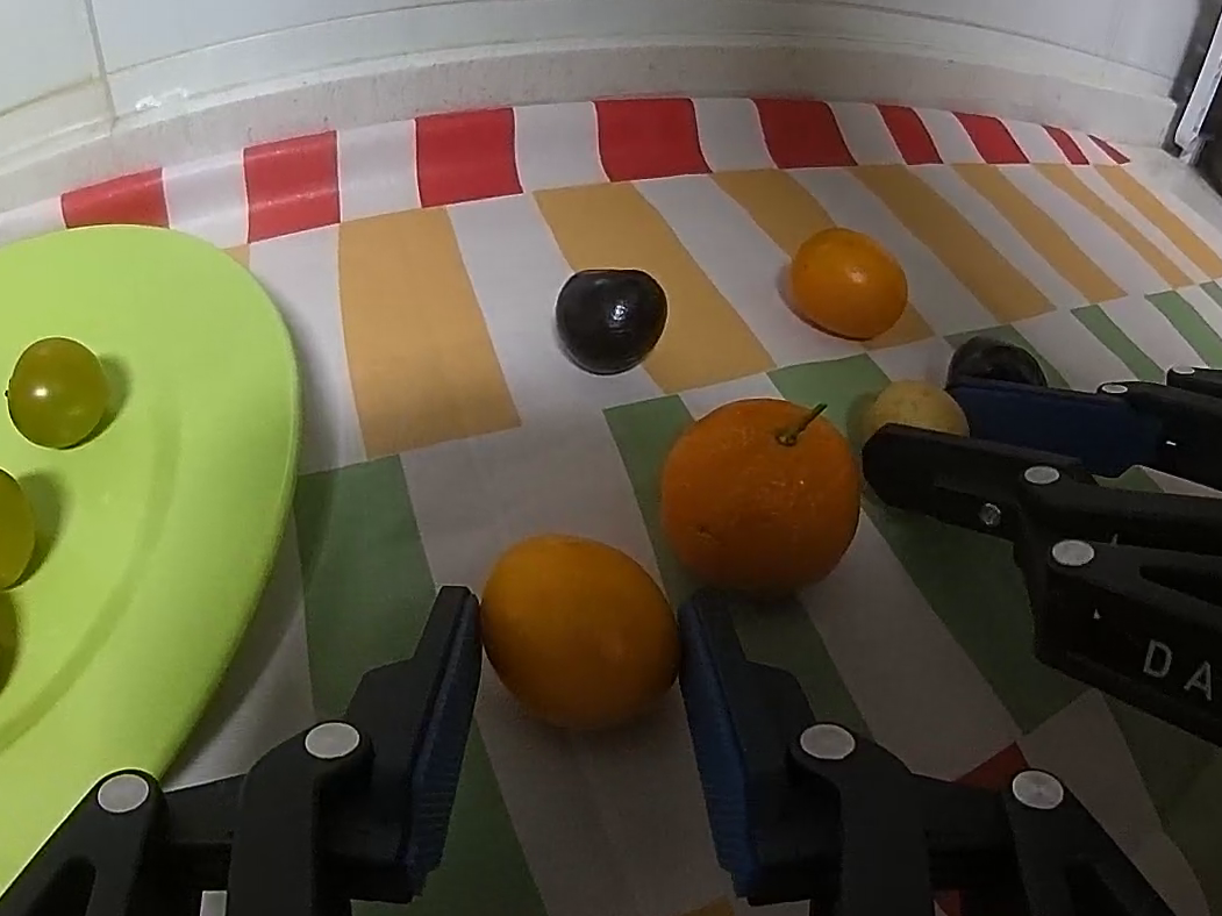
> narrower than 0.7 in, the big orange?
nope
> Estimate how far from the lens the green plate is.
It's 7.1 in away.
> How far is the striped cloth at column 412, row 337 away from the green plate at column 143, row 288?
Estimated: 3.3 in.
